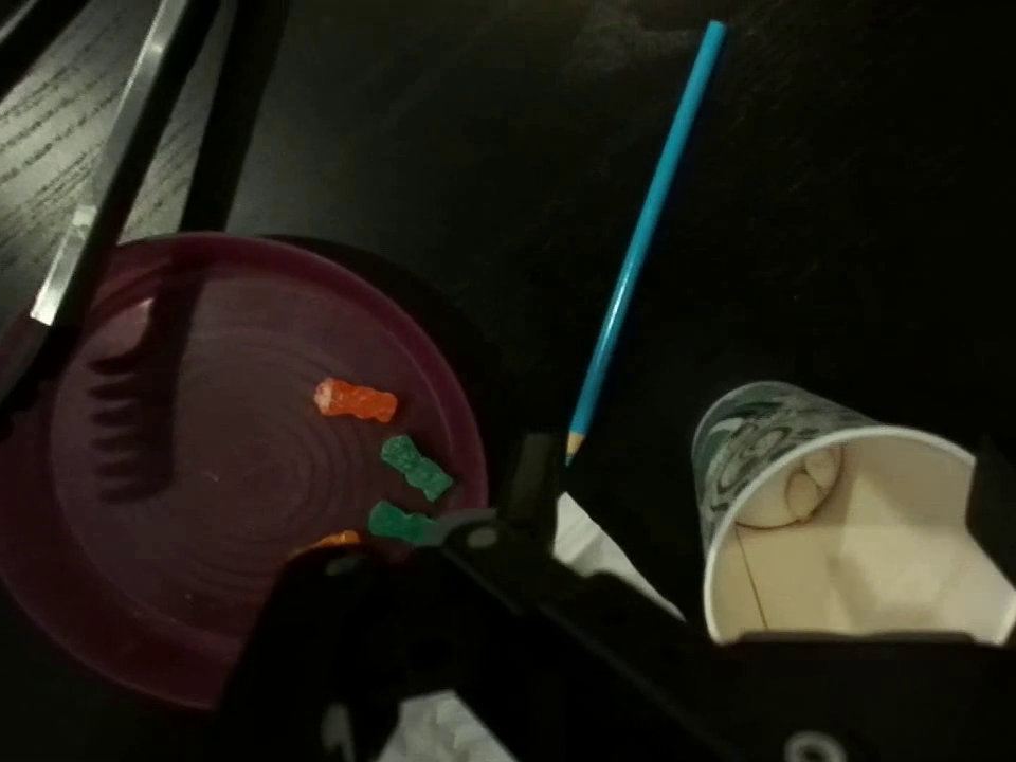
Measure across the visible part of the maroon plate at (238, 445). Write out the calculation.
Actual size ≈ 18.3 cm
Opposite edges: (10, 593), (399, 304)
Size in pixels = sqrt((399 - 10)^2 + (593 - 304)^2) = 485 px
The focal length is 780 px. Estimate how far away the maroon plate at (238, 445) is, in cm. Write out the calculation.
Depth = focal length * actual size / size in pixels = 780 * 18.3 / 485 = 29.4 cm
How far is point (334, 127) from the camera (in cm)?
28.1
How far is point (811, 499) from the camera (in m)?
0.319
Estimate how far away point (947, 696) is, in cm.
8.6
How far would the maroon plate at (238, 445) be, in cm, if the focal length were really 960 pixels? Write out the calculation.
Depth = focal length * actual size / size in pixels = 960 * 18.3 / 485 = 36.2 cm
